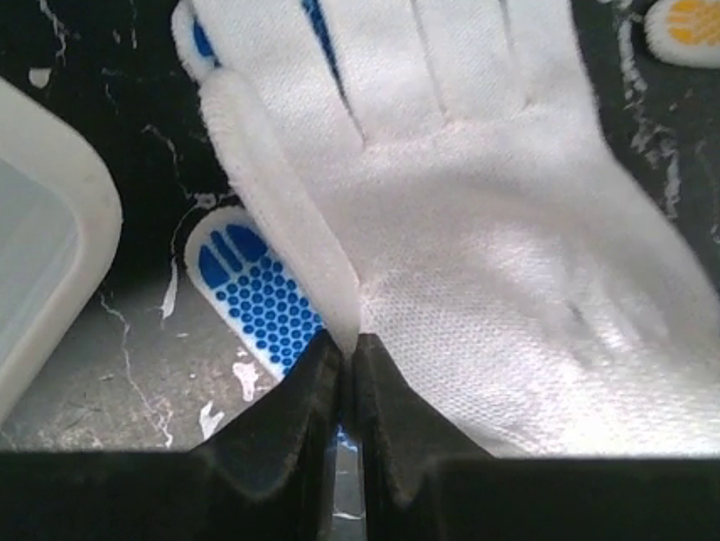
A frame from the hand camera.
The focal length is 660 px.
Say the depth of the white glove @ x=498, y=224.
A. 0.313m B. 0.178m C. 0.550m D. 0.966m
B
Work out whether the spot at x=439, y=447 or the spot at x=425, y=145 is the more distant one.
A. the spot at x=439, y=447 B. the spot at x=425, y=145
B
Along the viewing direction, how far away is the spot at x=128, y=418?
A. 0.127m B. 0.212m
B
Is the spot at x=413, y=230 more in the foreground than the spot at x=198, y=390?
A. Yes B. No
A
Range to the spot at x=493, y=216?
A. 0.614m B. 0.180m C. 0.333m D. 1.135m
B
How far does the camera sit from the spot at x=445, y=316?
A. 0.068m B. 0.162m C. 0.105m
B
